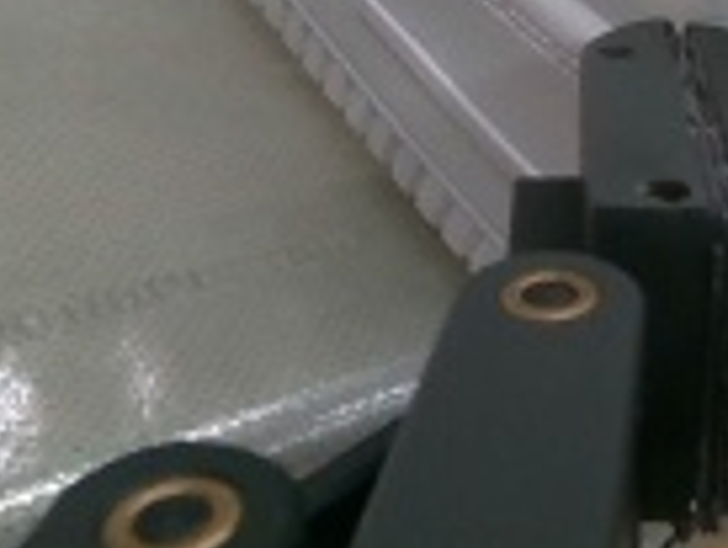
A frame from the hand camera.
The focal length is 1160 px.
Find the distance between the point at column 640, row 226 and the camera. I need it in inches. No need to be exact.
I'd say 3 inches.

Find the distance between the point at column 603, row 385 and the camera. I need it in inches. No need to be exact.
I'd say 3 inches.

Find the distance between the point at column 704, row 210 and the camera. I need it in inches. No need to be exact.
I'd say 3 inches.

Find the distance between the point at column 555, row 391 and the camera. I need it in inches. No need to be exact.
I'd say 3 inches.

